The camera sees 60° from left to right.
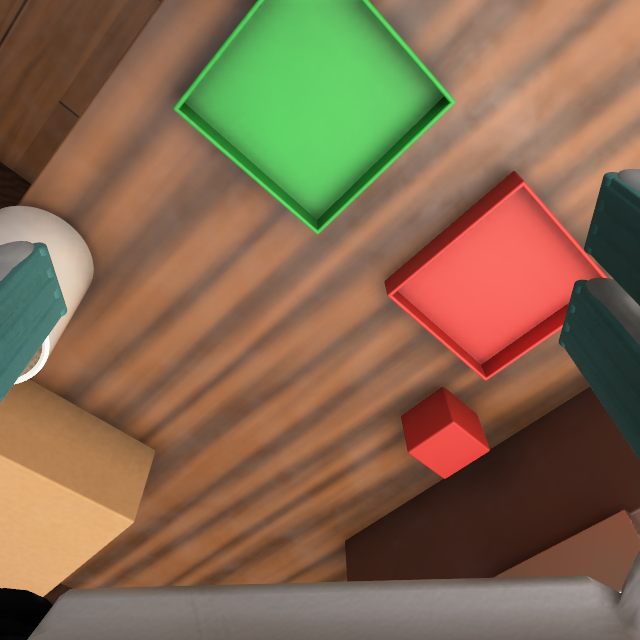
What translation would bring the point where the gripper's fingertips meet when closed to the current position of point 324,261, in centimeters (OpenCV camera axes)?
(0.4, -3.2, 28.6)

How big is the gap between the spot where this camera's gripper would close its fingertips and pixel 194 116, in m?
0.254

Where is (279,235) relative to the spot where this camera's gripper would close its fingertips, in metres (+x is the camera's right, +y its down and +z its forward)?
(-0.029, -0.049, 0.274)

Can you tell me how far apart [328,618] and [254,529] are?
1.946ft

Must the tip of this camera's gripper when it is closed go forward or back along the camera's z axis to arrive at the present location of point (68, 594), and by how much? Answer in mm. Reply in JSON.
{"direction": "back", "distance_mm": 86}

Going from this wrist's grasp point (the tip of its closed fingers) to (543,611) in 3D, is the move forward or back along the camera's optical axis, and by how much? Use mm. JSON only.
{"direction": "back", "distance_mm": 88}

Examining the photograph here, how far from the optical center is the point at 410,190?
38.6 centimetres

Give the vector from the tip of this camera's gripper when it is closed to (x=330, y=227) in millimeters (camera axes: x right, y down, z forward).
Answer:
(8, -55, 271)

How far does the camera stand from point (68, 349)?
45.8cm

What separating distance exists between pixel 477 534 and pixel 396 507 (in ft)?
0.361

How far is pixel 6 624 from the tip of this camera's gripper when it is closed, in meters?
0.093

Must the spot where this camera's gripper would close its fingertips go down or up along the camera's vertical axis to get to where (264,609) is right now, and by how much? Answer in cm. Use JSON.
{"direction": "down", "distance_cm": 3.4}

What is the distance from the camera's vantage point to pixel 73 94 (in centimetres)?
108.7

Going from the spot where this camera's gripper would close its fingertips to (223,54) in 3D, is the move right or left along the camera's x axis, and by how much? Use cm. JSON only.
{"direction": "left", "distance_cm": 5.7}

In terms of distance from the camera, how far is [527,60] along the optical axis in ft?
1.119

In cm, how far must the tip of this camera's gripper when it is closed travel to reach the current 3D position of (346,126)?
25.3

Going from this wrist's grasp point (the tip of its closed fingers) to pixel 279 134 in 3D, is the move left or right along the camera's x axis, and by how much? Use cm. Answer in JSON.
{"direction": "left", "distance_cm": 2.6}

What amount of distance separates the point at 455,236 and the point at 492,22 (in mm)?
130

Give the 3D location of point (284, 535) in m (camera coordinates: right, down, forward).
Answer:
(-0.038, 0.232, 0.602)

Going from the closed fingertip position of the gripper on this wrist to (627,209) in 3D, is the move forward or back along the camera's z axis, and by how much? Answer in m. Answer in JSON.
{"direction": "back", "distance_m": 0.021}
